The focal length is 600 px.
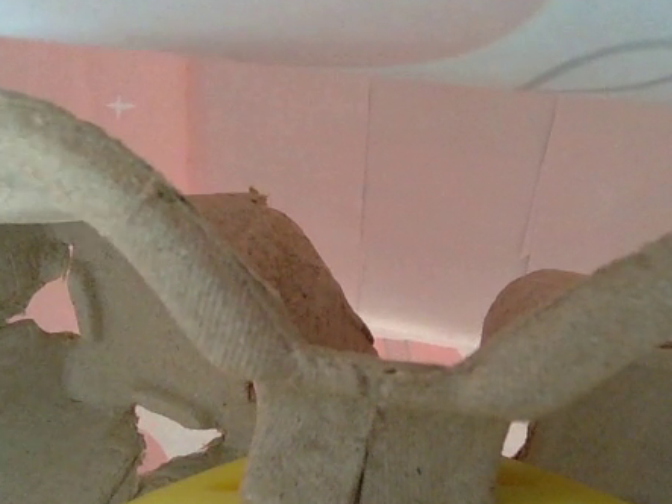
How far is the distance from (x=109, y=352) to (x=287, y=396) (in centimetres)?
7.0

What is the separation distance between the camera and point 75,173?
64 mm

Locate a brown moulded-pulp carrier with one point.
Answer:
(339, 348)

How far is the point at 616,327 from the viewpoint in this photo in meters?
0.057

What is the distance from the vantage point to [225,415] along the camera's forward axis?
123 mm

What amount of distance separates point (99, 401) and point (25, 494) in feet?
0.070

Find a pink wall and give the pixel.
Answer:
(445, 196)

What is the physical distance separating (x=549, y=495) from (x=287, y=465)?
33 millimetres

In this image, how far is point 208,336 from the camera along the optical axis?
65 millimetres

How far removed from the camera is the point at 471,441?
0.064 m

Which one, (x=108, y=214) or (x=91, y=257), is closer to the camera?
(x=108, y=214)

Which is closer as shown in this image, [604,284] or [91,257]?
[604,284]

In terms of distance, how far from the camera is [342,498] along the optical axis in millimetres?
62

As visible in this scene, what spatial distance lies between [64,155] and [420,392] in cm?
4.5

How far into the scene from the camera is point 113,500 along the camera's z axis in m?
0.119

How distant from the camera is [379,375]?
0.064 metres

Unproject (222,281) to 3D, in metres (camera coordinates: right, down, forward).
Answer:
(-0.012, 0.003, 0.063)

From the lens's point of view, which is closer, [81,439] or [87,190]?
[87,190]

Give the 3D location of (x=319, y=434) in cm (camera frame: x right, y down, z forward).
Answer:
(-0.2, 2.0, 6.4)
